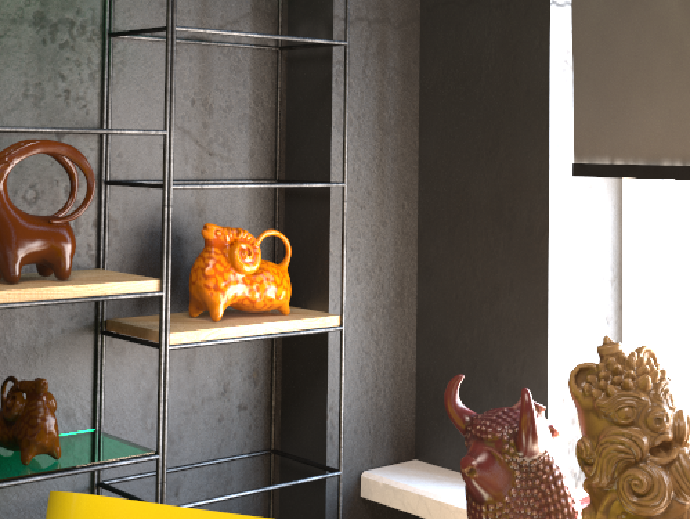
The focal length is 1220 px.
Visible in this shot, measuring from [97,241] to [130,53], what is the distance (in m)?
0.44

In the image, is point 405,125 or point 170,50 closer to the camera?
point 170,50

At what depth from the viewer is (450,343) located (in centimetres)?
313

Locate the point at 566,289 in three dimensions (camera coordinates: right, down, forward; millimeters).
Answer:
(521, 69, 2914)

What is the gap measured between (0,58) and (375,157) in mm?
962

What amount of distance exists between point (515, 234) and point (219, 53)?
0.84m

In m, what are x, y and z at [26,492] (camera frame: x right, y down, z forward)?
(-0.68, 0.49, 2.74)

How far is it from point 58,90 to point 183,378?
0.75 m

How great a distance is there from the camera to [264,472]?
3.16 metres

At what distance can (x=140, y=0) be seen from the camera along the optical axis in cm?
280

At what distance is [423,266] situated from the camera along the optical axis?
3.18 metres

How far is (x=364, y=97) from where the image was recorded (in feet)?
9.96

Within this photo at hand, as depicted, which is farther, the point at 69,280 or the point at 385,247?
the point at 385,247

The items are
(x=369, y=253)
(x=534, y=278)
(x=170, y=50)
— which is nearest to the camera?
(x=170, y=50)

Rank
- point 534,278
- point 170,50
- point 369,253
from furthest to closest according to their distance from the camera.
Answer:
1. point 369,253
2. point 534,278
3. point 170,50

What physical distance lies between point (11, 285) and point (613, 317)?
144 cm

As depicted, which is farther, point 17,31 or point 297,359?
point 297,359

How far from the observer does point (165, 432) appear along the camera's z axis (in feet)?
8.63

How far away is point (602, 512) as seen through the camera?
6.46 ft

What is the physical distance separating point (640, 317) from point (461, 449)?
0.55 m

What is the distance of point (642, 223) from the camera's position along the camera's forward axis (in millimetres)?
3010

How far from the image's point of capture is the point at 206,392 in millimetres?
3025

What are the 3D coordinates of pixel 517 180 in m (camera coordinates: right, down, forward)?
(0.41, -0.19, 2.92)
